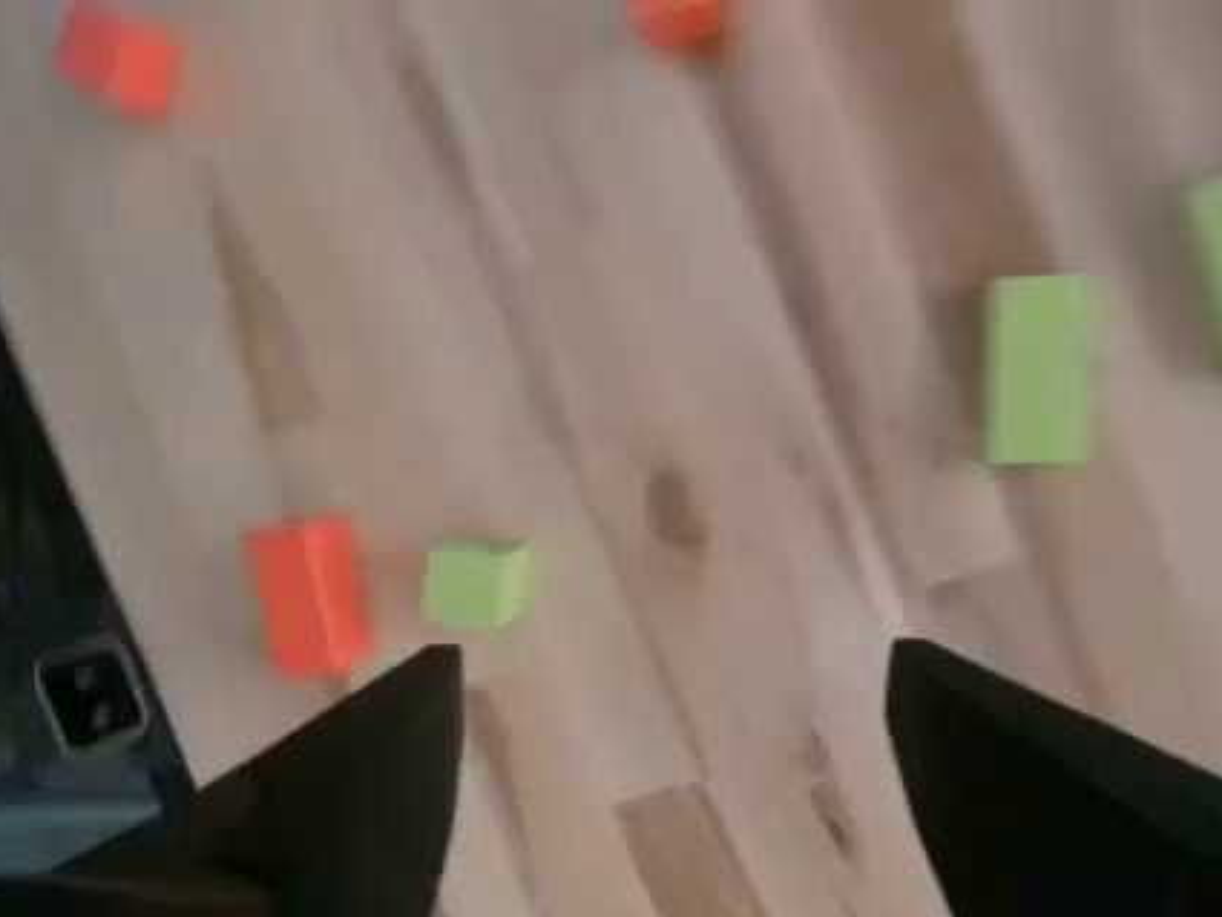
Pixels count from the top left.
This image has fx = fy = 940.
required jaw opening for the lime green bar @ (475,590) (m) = 0.04
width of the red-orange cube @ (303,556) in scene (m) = 0.04
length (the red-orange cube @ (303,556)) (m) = 0.06
